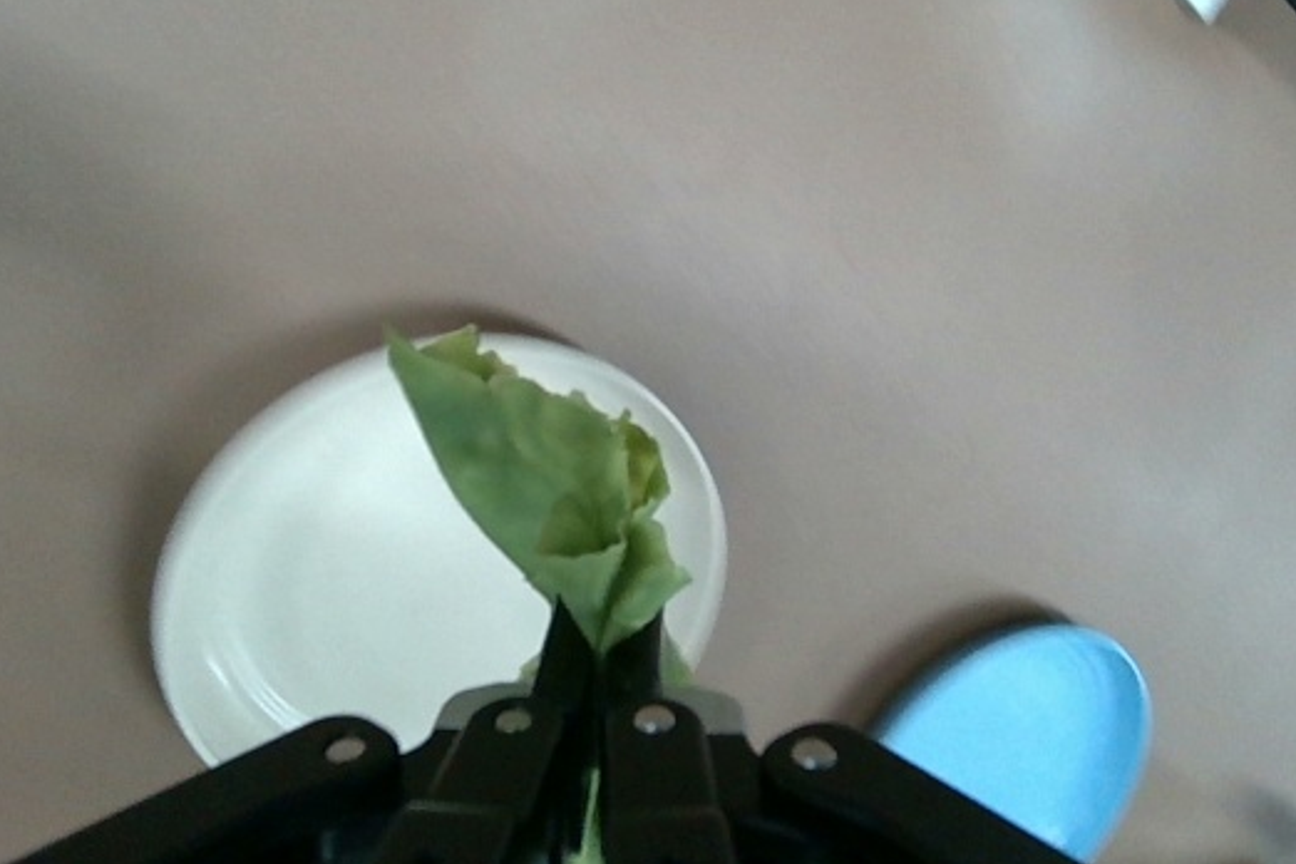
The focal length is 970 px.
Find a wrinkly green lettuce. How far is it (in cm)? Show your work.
Pixel: (540, 465)
Edge pixels: (436, 339), (671, 599)
Apparent size = sqrt((671 - 436)^2 + (599 - 339)^2) = 350 px
Physical size: about 5.5 cm
Depth = focal length * physical size / apparent size = 970 * 5.5 / 350 = 15.2 cm
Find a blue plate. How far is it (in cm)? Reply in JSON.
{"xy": [1021, 726], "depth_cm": 50.9}
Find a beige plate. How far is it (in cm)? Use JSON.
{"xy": [316, 577], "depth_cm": 33.3}
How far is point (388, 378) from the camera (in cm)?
31.5
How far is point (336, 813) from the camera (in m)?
0.103
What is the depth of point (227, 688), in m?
0.322
